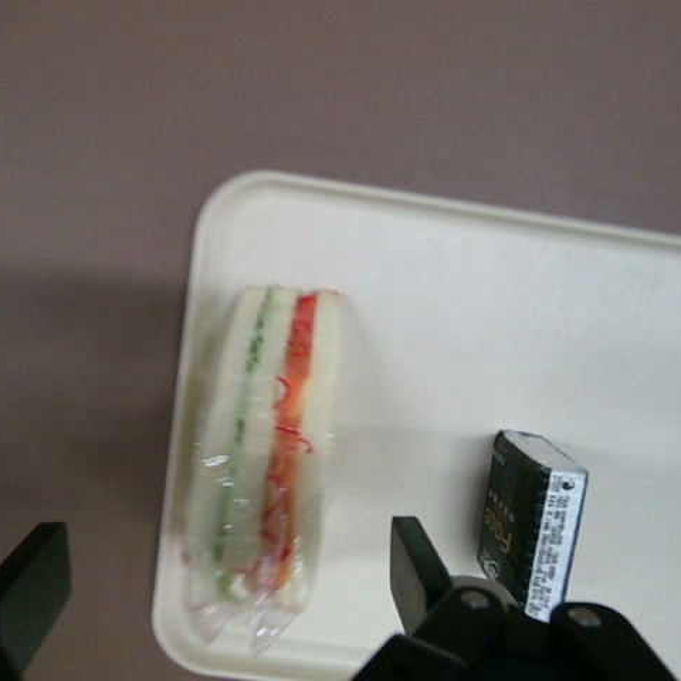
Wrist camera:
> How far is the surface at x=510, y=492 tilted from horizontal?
89°
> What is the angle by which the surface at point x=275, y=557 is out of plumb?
83°
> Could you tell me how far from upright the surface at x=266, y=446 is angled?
62°
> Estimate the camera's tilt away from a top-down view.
8°
